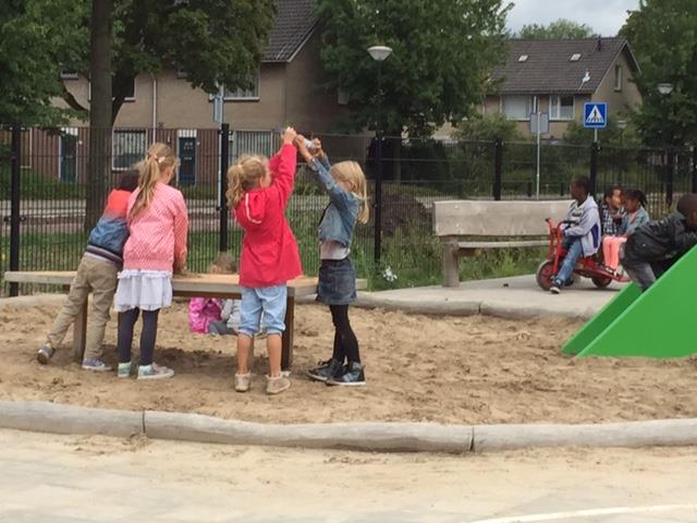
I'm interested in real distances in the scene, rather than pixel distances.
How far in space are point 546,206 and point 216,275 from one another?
25.1ft

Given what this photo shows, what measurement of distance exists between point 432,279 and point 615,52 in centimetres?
6433

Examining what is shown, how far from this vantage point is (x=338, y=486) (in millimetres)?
6258

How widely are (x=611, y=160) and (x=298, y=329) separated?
10786mm

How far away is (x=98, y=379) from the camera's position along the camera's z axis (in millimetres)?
8539

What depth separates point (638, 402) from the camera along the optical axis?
8.00 m

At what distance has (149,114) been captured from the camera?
179 ft

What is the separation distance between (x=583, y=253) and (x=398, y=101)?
37569mm

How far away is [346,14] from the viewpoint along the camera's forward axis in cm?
5072

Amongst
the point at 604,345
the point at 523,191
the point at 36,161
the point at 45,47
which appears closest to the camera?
the point at 604,345

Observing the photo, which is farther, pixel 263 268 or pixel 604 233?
pixel 604 233

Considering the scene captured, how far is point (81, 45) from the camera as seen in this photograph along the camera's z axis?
118ft

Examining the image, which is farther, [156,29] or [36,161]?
[156,29]

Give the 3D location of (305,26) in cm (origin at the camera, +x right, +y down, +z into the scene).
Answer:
(-179, -977, 5338)

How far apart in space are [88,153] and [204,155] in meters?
1.79

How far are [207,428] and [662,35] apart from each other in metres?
48.6

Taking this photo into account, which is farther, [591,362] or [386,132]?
[386,132]

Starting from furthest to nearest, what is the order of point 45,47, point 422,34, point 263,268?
1. point 422,34
2. point 45,47
3. point 263,268

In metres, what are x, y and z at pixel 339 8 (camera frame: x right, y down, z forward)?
(-0.37, -10.03, 50.78)

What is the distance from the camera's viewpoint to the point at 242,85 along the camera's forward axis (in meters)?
41.6

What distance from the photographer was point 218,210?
14961 mm

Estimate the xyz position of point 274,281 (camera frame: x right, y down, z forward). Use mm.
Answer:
(-464, 127, 8086)

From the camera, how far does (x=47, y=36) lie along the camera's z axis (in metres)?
29.1
